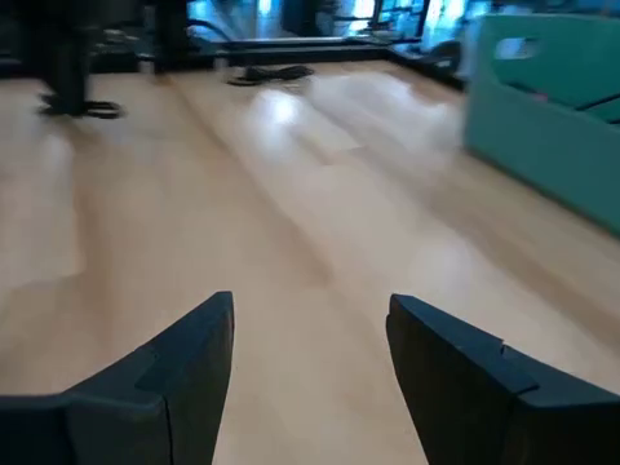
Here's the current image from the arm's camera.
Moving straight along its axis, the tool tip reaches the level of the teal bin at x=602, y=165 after 21.4 centimeters.
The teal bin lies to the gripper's right.
